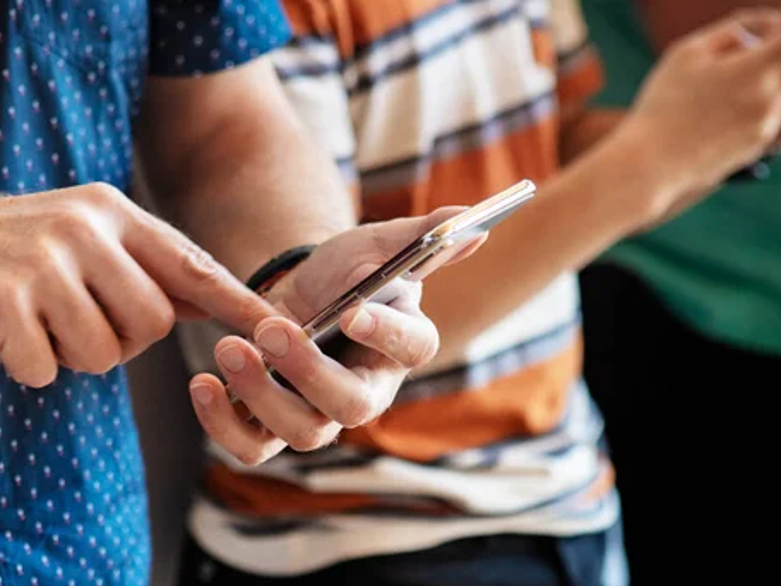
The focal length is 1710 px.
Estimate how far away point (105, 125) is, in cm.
78.3
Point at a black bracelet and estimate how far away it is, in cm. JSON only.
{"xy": [280, 266], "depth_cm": 75.9}
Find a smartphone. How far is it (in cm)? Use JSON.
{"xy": [417, 259], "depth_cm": 65.3}
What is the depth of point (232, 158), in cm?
82.0
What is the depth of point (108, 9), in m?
0.767
